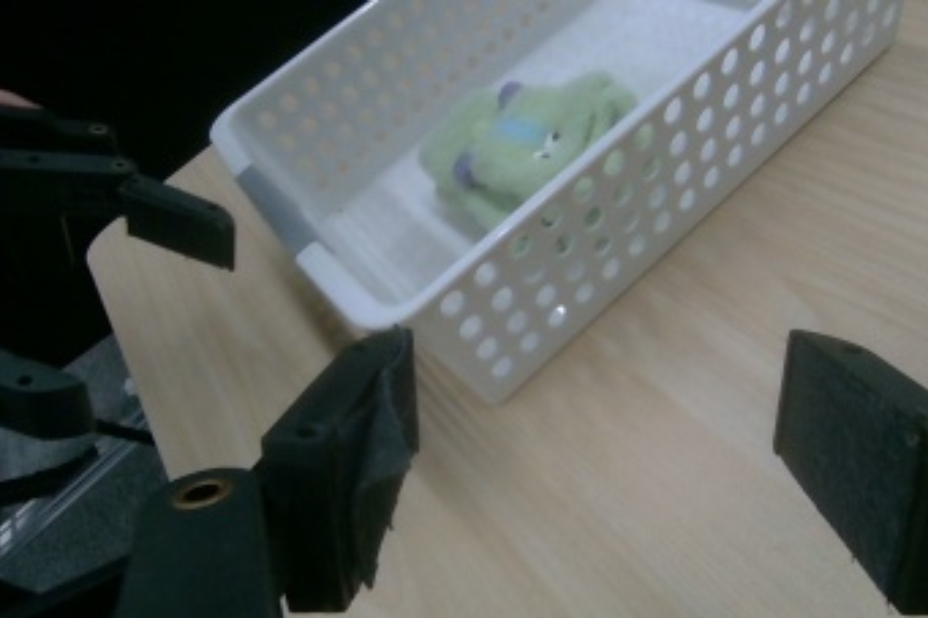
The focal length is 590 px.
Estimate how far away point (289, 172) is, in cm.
33.9
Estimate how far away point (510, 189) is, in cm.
25.9
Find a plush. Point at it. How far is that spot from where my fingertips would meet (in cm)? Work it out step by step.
Where the fingertips would meet: at (589, 361), depth ≈ 11.2 cm
Plush: at (521, 129), depth ≈ 27.4 cm
Forward = object depth − fingertip depth = 27.4 − 11.2 = 16.2 cm
Right of the fingertips ≈ -1.9 cm
Down from the fingertips ≈ -9.8 cm
Total distance = √(forward² + right² + down²) = √(16.2² + (-1.9)² + (-9.8)²) = 19.0 cm
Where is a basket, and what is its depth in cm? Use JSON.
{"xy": [733, 66], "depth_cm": 21.6}
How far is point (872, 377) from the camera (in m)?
0.079
